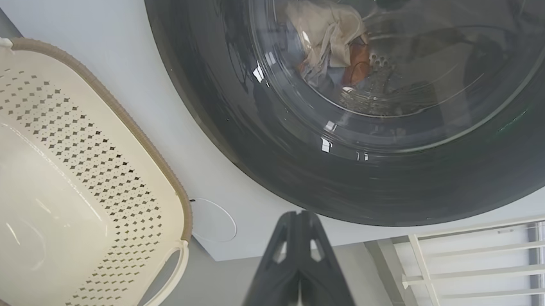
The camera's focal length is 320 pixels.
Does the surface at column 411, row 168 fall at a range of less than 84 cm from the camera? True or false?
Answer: True
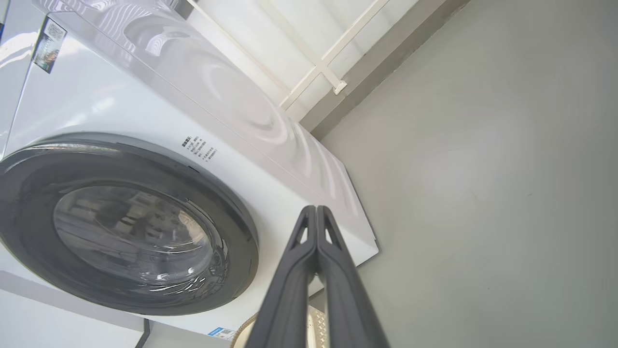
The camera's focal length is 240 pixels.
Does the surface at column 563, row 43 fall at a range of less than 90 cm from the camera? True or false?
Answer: True
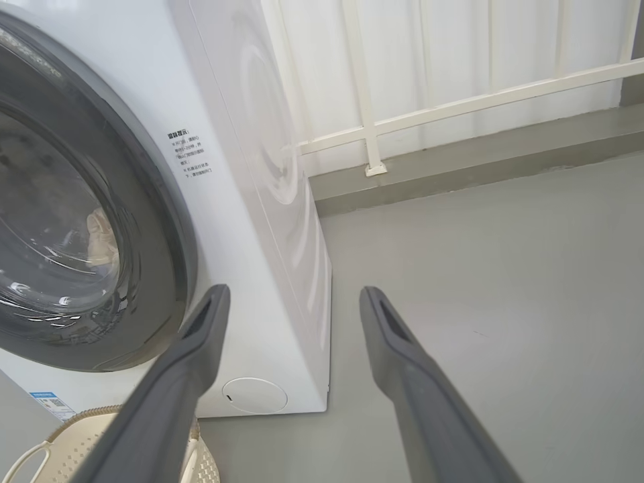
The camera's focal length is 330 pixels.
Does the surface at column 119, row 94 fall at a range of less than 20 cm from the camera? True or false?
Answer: False
